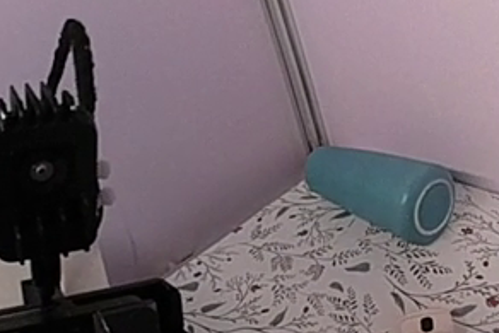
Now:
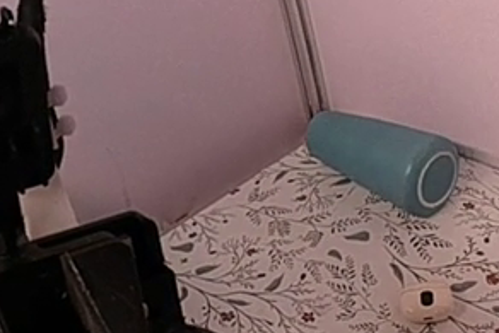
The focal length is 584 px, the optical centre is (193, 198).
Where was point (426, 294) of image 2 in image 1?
[426, 320]
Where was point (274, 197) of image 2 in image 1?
[276, 233]
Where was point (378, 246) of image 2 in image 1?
[379, 276]
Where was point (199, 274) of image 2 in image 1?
[204, 312]
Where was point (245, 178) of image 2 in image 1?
[247, 216]
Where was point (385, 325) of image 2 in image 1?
out of view
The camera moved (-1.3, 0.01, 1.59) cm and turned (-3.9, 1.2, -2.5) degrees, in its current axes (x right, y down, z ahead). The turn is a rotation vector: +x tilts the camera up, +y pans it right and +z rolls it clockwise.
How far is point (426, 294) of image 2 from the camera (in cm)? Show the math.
In image 1: (426, 320)
Lens distortion: too large to triangulate
Depth ≈ 54.0 cm
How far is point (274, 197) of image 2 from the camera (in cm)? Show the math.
In image 1: (276, 233)
Lens distortion: small
Corrected for the turn = (276, 233) rotated by (3.9, -1.2, 2.5) degrees = (263, 196)
Disparity in x = 263 − 274 = -11 px
Pixels from centre = 263 − 193 = 70 px
Depth = (focal length × move right − pixels from centre × move ahead) ÷ disparity = (584 × (-1.3) − 70 × 1.59) ÷ (-11) = (-759.2 − 111.3) ÷ (-11) = -870.5 ÷ (-11) = 79.1 cm
